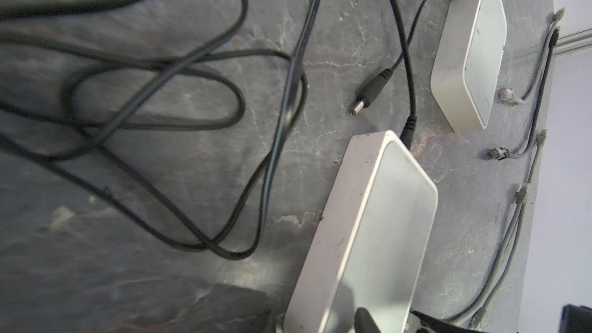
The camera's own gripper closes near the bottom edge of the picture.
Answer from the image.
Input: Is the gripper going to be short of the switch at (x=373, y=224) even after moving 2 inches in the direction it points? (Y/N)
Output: N.
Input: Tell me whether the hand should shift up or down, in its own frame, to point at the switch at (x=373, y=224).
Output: Up.
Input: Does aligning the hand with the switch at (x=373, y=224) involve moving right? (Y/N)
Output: Y.
